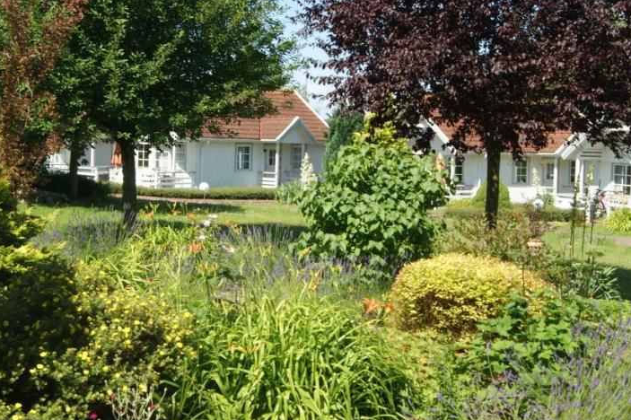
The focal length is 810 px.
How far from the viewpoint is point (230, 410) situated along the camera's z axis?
4.70 meters

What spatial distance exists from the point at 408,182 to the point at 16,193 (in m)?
4.73

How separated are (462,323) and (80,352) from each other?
11.9 feet

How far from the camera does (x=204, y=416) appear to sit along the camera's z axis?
486cm

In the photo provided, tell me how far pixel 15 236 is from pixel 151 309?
8.60 ft

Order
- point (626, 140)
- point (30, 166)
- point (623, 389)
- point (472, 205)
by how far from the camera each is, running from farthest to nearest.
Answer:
point (472, 205)
point (626, 140)
point (30, 166)
point (623, 389)

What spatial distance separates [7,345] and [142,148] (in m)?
13.7

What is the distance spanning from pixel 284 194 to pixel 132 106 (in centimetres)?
1529

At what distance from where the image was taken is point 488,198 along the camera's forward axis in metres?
12.0

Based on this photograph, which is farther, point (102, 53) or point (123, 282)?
point (102, 53)

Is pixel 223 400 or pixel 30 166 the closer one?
pixel 223 400

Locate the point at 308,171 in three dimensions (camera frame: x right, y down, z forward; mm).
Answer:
(-246, -1247, 26284)

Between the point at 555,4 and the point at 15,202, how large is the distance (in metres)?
6.94

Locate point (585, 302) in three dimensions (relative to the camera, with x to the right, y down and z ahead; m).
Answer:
(1.92, 0.65, 5.94)

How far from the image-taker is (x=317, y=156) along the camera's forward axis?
44548 mm

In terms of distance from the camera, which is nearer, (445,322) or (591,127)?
(445,322)

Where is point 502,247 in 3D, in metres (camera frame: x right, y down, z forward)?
(2.26, 0.44, 10.06)

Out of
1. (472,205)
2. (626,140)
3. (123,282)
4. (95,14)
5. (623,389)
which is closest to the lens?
(623,389)

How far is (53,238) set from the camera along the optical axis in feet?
30.7

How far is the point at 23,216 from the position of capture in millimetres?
7193

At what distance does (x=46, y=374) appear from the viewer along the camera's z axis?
4.35m

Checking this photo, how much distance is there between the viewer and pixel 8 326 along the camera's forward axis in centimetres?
450

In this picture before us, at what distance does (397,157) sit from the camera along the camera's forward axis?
33.0 ft
